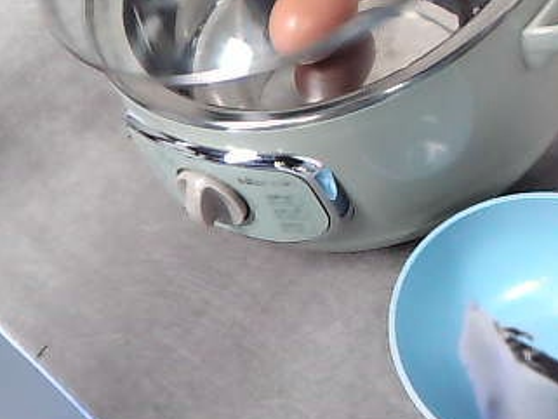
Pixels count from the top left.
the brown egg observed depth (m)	0.415
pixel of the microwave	not found
